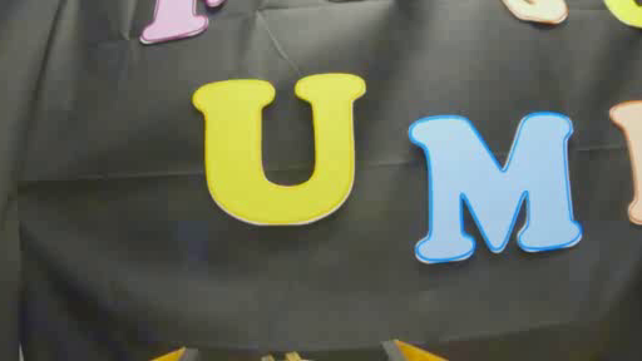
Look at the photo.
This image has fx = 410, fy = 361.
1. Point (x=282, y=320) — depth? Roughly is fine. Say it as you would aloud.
seventy-three centimetres
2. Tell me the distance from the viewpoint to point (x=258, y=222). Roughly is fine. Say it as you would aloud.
seventy-six centimetres
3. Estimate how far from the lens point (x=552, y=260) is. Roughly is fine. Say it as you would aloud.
sixty-nine centimetres
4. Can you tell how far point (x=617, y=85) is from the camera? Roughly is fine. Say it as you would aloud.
seventy-two centimetres
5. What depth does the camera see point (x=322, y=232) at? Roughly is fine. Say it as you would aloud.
seventy-six centimetres
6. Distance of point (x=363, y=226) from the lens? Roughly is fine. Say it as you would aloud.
seventy-five centimetres
